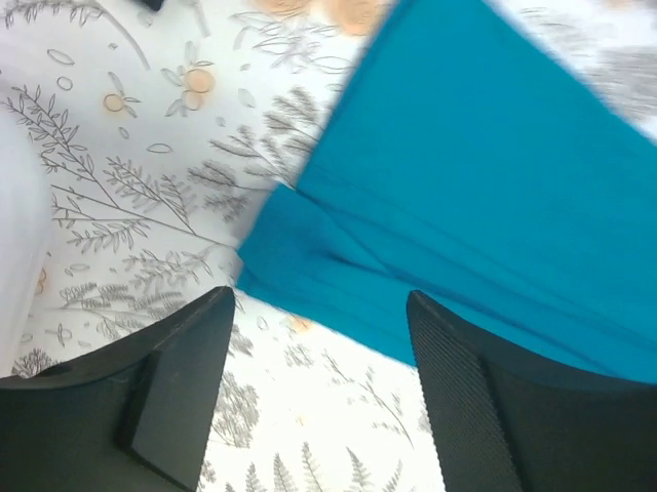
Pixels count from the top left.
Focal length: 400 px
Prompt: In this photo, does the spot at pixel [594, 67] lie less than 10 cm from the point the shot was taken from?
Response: Nope.

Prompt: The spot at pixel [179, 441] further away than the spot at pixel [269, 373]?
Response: Nope.

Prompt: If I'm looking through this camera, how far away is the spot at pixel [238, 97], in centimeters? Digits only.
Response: 20

